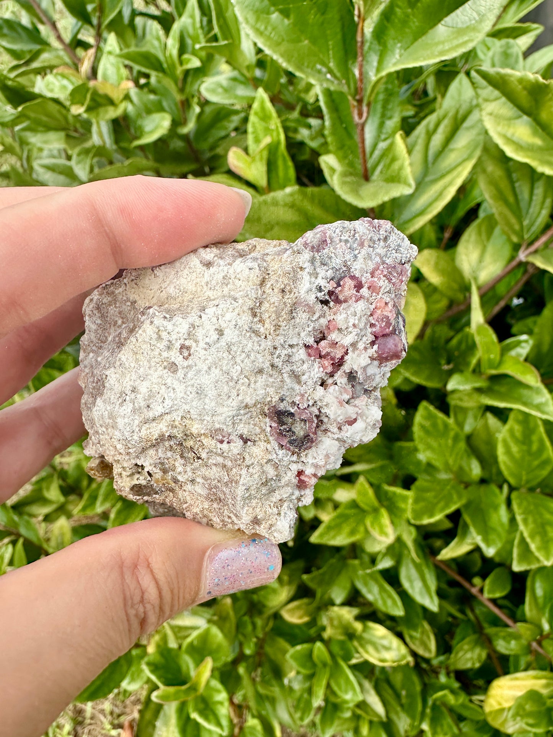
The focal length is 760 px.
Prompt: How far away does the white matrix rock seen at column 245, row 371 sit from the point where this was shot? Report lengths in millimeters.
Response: 148

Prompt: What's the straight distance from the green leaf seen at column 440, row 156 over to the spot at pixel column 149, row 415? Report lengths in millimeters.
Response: 104

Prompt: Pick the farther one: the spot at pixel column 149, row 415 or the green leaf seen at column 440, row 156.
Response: green leaf seen at column 440, row 156

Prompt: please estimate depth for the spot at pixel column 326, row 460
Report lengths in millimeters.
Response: 157

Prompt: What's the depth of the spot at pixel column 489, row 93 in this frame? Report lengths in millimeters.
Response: 182

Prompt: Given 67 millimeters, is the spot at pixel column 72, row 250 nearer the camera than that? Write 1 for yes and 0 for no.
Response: 0

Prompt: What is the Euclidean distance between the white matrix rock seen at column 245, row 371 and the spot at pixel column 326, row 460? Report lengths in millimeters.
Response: 27

